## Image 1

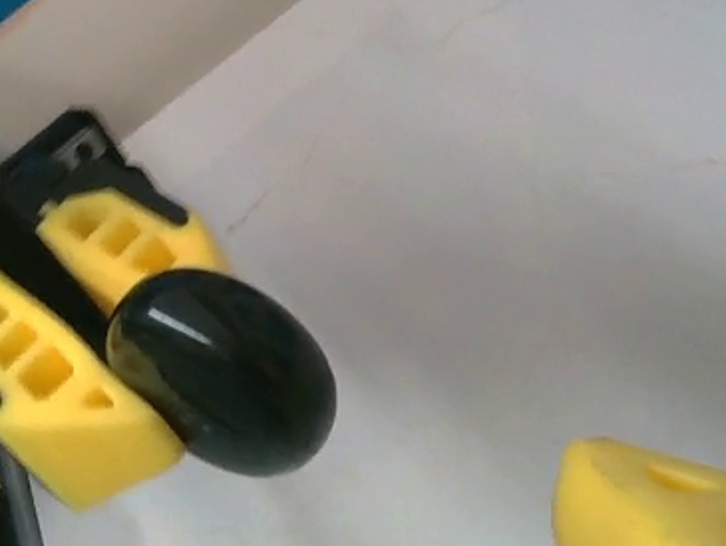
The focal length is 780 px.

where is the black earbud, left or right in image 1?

left

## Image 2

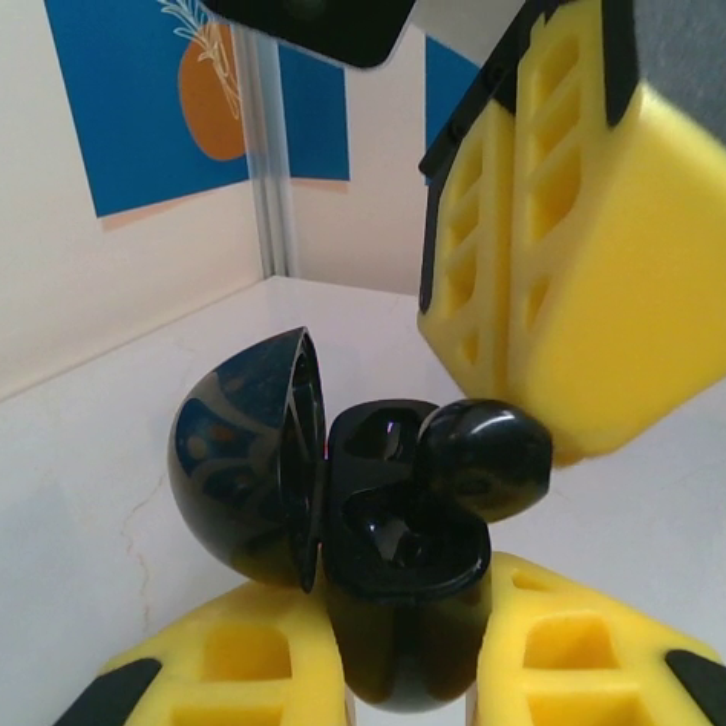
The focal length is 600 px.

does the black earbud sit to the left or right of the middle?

right

